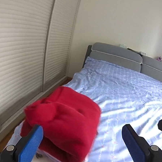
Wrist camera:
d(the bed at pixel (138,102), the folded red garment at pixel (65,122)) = 0.784 metres.
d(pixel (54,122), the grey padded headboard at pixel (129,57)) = 1.848 metres.
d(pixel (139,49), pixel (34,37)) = 1.820 metres.
